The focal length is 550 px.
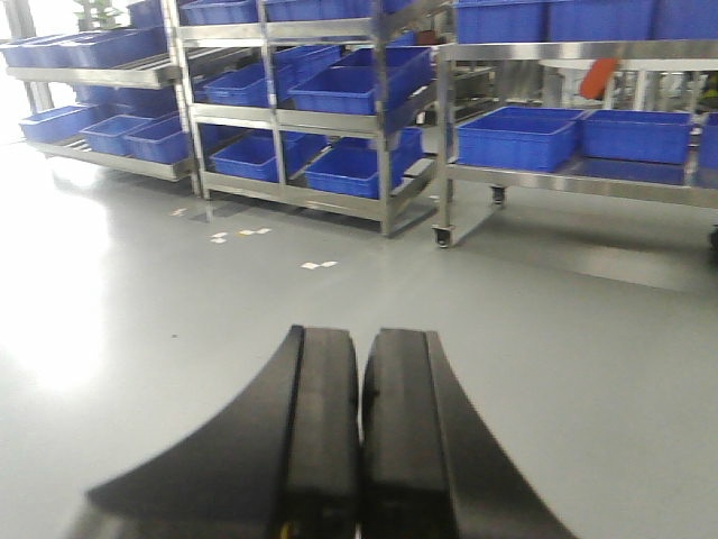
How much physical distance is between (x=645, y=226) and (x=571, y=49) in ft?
3.225

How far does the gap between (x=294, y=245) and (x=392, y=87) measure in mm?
878

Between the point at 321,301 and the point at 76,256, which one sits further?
the point at 76,256

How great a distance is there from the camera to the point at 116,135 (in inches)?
137.33

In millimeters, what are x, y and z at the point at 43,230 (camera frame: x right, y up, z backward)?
(-1608, 78, -2960)

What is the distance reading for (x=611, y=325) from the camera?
5.814 ft

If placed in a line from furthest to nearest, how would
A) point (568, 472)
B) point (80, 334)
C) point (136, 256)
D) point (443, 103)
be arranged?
point (136, 256) > point (443, 103) > point (80, 334) > point (568, 472)

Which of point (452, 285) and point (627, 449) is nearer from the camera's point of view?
point (627, 449)

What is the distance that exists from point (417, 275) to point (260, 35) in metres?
1.422

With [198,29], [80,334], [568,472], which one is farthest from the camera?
[198,29]

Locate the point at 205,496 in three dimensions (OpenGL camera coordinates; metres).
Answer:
(-0.017, -0.031, -0.068)

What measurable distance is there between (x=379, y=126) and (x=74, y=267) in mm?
1496

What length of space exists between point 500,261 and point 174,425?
141.3 centimetres

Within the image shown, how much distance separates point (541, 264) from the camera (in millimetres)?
2209

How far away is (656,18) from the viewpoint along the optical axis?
1.827 meters

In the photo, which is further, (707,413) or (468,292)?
(468,292)

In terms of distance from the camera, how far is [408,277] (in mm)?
2182

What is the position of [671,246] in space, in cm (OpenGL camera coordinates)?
(133.5, -0.5, -228.6)

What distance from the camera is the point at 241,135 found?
3.440 meters

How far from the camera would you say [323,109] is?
2604 mm

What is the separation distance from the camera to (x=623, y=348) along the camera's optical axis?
5.412ft

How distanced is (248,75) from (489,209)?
1565mm

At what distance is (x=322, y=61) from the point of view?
3320 mm
